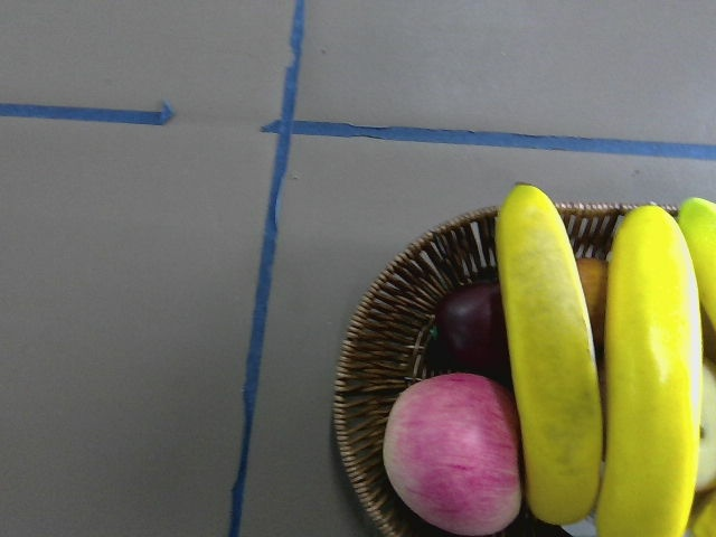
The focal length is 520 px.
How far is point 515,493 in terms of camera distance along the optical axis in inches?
10.14

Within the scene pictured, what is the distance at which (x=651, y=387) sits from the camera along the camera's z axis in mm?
229

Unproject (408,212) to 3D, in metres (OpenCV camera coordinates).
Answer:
(0.034, -0.038, 0.359)

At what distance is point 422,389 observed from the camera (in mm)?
288

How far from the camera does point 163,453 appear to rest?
36.2cm

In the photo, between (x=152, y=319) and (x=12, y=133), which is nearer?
(x=152, y=319)

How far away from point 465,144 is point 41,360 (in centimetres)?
34.3

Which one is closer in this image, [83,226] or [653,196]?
[653,196]

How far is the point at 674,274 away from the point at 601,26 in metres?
0.20

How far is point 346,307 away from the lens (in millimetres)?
358

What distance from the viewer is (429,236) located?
1.016 feet

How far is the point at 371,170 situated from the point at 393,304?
0.10 m

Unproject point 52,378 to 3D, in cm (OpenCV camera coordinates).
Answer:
(-22.4, 8.1, 37.6)

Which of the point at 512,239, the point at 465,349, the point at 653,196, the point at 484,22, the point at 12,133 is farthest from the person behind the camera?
the point at 12,133

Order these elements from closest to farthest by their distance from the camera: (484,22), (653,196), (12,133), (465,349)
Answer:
(465,349), (653,196), (484,22), (12,133)

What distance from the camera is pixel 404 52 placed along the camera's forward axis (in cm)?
37.0

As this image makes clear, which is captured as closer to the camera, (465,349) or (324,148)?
(465,349)

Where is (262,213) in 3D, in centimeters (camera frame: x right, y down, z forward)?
(-6.9, -3.8, 37.1)

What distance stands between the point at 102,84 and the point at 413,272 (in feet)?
0.91

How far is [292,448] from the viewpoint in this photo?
35.3 centimetres

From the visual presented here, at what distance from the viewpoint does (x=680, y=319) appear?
0.778 ft

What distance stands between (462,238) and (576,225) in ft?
0.22

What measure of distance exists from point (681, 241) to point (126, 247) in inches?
13.90
